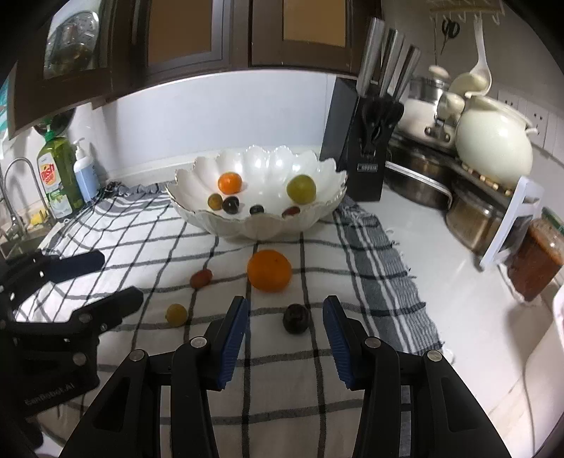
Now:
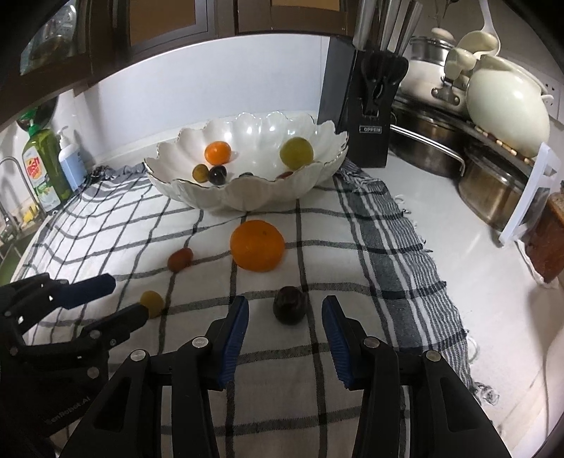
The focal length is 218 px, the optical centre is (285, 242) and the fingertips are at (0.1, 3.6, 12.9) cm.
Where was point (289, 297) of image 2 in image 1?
[295, 313]
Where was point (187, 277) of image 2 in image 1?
[207, 294]
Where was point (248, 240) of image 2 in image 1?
[262, 266]
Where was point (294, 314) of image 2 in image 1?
[300, 325]
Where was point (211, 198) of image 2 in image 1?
[231, 228]
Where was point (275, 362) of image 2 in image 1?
[284, 363]
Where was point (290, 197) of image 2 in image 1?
[297, 230]
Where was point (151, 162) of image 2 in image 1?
[171, 188]
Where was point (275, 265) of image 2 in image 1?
[283, 287]
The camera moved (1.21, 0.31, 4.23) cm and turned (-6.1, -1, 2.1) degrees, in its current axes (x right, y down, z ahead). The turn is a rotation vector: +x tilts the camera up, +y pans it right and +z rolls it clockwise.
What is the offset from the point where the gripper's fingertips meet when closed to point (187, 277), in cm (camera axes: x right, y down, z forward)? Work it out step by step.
Match in image 1: (207, 294)
Lens distortion: too large to triangulate
Depth by eye ≈ 18.7 cm
Right of the camera ≈ -9.1 cm
Down from the camera ≈ 3.2 cm
From the fingertips = (right, down, depth) - fingertips = (-9.1, 3.2, 18.7) - (0.1, 3.6, 12.9) = (-9.2, -0.4, 5.8) cm
Between the fingers? no
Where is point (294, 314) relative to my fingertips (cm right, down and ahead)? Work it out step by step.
Match in image 1: (300, 325)
Lens distortion: too large to triangulate
Depth by eye ≈ 14.6 cm
Right of the camera ≈ 0.7 cm
Down from the camera ≈ 5.0 cm
From the fingertips = (right, down, depth) - fingertips = (0.7, 5.0, 14.6) - (0.1, 3.6, 12.9) = (0.6, 1.4, 1.7) cm
Between the fingers? maybe
